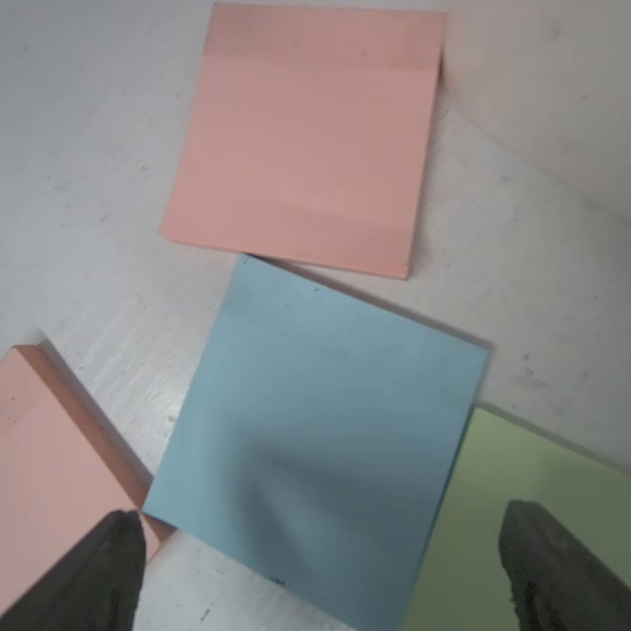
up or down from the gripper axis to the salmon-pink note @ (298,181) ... up
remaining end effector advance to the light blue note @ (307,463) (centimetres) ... 3
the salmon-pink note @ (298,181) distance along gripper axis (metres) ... 0.07
